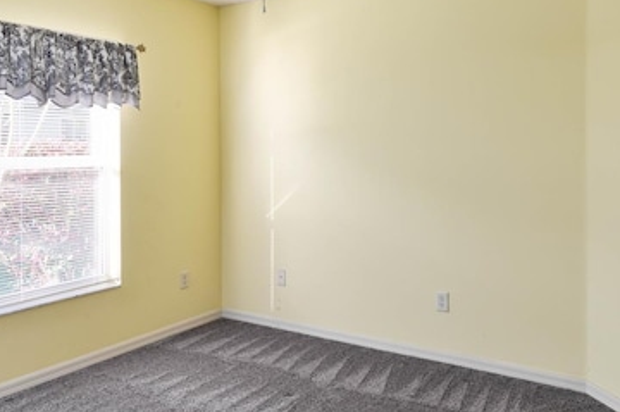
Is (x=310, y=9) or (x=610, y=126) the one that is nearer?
(x=610, y=126)

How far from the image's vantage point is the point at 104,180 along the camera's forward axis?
3703 mm

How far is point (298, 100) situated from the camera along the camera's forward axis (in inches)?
159

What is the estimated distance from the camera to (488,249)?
11.0ft

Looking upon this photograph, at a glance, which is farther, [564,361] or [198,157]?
[198,157]

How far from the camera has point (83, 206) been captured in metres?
3.60

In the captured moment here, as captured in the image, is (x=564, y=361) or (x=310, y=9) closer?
(x=564, y=361)

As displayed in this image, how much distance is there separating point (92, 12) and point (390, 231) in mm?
2527

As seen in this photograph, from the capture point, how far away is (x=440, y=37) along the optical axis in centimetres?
338

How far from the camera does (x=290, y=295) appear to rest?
4204 millimetres

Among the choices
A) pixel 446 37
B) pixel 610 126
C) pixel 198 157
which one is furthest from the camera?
pixel 198 157

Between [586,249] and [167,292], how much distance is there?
2923mm

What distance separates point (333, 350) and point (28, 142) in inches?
96.6

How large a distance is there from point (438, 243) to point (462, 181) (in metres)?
0.45

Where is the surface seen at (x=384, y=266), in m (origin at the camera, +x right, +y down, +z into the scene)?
(0.53, 0.42, 3.75)

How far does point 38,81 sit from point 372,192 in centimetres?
229

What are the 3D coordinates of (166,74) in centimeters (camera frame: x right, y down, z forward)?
(-111, -102, 394)

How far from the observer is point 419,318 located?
3.65m

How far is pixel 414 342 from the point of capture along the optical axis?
3682 millimetres

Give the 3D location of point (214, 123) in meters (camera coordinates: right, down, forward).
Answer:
(-0.82, -0.72, 4.41)

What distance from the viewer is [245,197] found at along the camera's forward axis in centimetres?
439

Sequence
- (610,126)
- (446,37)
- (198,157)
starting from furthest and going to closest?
(198,157), (446,37), (610,126)

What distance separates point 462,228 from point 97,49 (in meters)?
2.69
